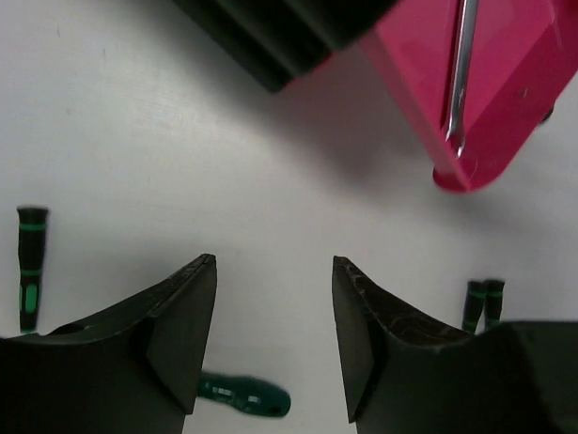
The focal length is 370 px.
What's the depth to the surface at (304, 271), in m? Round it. approximately 0.35 m
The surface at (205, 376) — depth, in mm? approximately 322 mm
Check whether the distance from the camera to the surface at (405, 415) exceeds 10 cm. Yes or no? no
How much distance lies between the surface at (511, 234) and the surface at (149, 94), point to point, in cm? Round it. approximately 41 cm
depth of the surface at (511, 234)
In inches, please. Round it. approximately 17 in
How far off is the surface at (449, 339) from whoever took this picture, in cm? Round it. approximately 7 cm
